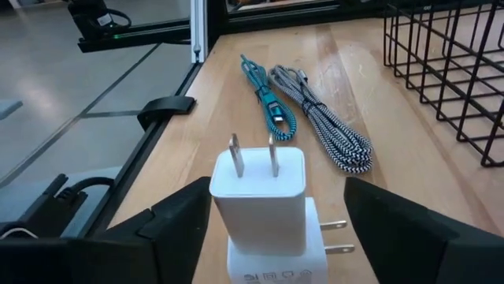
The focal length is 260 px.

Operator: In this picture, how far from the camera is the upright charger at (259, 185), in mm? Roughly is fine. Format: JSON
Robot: {"estimate_mm": 85}
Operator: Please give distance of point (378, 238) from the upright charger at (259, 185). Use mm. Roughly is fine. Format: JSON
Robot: {"estimate_mm": 42}
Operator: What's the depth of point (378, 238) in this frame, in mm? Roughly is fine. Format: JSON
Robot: {"estimate_mm": 82}
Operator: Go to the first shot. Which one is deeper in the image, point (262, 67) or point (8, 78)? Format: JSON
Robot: {"estimate": "point (8, 78)"}
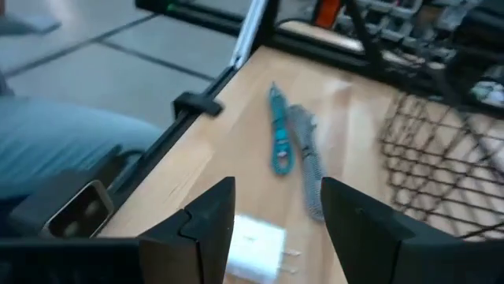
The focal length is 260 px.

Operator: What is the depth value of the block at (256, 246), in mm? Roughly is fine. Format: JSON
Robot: {"estimate_mm": 182}
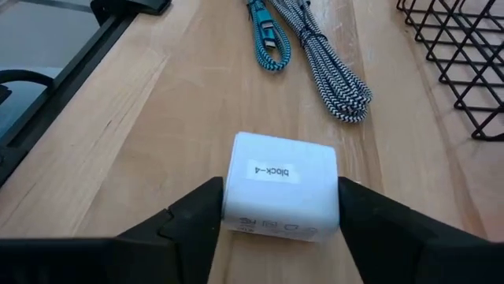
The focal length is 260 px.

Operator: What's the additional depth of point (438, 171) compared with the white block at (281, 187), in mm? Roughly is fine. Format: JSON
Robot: {"estimate_mm": 43}
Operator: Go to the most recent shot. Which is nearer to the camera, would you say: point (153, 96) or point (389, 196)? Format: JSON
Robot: {"estimate": "point (389, 196)"}
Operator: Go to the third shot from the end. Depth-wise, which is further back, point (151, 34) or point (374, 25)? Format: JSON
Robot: {"estimate": "point (151, 34)"}
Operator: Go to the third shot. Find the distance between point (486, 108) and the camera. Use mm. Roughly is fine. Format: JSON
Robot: {"estimate_mm": 170}
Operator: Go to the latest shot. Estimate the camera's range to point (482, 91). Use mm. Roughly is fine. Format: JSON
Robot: {"estimate_mm": 183}
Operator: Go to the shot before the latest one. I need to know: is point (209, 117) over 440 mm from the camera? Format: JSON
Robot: {"estimate": false}
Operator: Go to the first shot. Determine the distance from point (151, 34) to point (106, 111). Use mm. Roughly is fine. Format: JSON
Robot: {"estimate_mm": 1913}
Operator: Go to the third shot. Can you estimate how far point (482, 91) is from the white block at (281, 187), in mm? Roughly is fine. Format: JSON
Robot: {"estimate_mm": 186}
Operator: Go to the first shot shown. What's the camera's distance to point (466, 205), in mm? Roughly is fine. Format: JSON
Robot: {"estimate_mm": 145}
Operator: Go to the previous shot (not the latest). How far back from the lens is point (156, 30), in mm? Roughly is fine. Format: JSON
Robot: {"estimate_mm": 2372}
